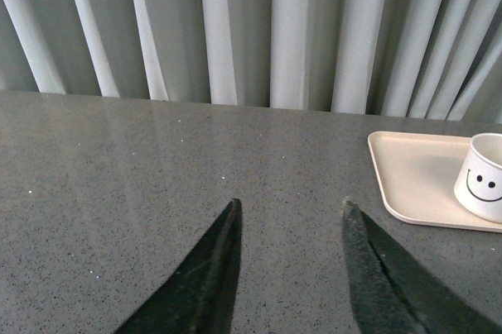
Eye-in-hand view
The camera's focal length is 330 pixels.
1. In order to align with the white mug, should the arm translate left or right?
Right
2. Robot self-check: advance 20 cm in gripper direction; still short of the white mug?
Yes
